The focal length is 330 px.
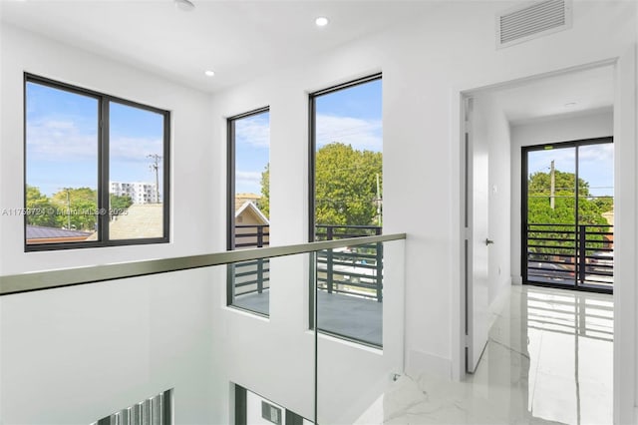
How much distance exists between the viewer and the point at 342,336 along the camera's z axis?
205 centimetres

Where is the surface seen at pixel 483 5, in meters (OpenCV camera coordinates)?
(1.12, -1.41, 2.23)

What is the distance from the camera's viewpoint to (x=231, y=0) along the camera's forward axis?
2.43 meters

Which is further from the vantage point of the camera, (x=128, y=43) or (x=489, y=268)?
(x=489, y=268)

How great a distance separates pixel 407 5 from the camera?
95.6 inches

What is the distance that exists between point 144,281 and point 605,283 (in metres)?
6.01

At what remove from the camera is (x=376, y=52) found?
2.77 meters

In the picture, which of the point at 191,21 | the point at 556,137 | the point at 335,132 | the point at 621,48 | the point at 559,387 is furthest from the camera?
the point at 556,137

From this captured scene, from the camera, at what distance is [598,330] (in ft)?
10.4

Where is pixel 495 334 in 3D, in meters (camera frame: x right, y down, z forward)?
(1.68, 1.16, 3.11)

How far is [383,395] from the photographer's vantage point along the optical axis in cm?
219

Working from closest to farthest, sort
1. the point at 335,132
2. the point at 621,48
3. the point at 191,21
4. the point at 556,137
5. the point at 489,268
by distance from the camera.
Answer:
the point at 621,48, the point at 191,21, the point at 335,132, the point at 489,268, the point at 556,137

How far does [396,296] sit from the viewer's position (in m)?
2.46

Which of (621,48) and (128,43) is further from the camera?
(128,43)

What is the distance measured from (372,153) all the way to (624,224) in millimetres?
1827

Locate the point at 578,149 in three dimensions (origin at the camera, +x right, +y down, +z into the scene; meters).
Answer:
(3.90, -0.95, 4.93)

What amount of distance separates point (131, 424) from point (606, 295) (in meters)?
5.74

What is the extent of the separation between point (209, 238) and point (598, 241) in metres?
5.56

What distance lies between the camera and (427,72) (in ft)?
8.13

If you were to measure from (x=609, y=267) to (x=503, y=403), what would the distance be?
4.05 m

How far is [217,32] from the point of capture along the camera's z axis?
9.36 ft

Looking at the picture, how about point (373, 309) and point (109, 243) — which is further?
point (109, 243)

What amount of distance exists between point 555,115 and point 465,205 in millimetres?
3689
